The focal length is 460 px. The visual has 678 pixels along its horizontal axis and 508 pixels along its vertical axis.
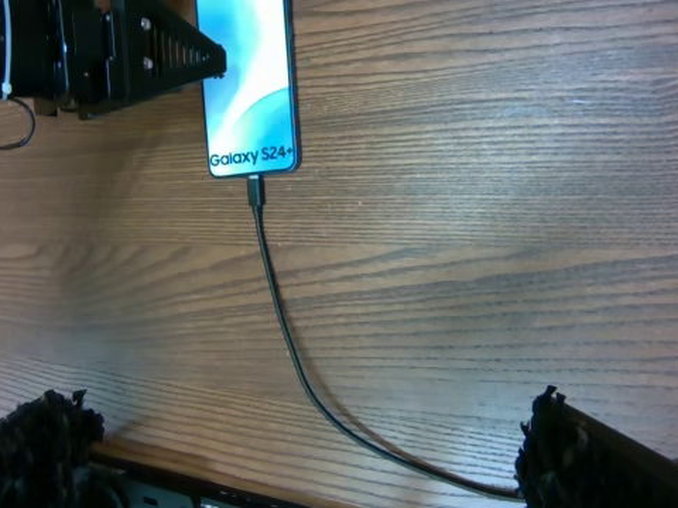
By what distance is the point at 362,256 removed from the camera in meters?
0.318

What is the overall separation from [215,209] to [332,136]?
11.1 cm

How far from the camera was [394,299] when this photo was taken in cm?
31.4

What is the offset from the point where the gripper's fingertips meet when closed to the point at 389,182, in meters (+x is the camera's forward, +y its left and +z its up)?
(0.211, -0.039, 0.082)

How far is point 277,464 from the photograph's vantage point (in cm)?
36.2

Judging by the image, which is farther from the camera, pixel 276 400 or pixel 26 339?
pixel 26 339

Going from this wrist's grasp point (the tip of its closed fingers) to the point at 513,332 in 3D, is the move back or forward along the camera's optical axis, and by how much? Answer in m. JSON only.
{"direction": "forward", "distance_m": 0.196}

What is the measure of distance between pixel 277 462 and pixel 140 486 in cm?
13.2

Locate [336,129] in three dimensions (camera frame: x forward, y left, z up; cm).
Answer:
(31.3, 0.2, 8.5)

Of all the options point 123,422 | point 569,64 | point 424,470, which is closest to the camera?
point 569,64

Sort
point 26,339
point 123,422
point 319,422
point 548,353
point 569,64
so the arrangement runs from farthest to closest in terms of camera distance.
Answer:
point 26,339 → point 123,422 → point 319,422 → point 548,353 → point 569,64

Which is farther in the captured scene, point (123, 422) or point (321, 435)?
point (123, 422)

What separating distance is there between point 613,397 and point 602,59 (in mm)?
192

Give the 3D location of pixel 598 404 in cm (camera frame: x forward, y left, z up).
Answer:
(28.0, -15.3, -8.9)

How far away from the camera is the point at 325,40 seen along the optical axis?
309 millimetres

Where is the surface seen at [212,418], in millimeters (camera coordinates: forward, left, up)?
(379, 107, -138)

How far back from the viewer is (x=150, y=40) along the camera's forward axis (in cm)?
25.8

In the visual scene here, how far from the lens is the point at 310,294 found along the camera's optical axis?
33.4 centimetres

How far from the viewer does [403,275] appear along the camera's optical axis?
0.310m

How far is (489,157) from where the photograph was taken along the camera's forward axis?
28.4 cm

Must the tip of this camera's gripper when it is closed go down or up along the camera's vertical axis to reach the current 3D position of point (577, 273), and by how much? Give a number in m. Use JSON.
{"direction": "up", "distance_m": 0.023}

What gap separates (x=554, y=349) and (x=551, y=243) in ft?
0.211

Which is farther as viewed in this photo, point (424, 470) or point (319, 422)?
point (319, 422)

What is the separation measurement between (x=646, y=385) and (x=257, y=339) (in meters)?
0.252

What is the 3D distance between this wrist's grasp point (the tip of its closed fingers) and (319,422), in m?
0.266

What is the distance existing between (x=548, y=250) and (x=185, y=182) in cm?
26.6

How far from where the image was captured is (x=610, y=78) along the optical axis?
0.258m
